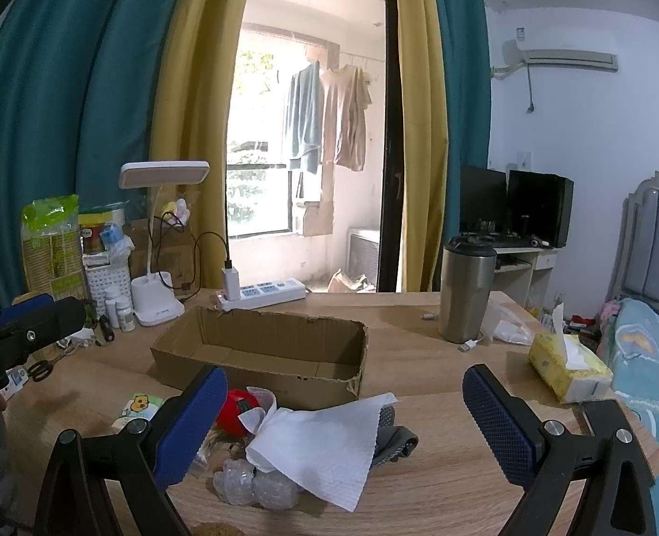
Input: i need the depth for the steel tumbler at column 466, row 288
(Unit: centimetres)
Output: 40.5
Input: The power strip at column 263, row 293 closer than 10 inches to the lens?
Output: no
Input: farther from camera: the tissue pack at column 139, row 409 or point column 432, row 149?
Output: point column 432, row 149
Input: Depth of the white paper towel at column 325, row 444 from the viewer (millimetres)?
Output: 213
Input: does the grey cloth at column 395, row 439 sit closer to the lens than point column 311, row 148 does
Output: yes
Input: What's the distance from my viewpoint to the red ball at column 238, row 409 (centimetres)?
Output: 23.9
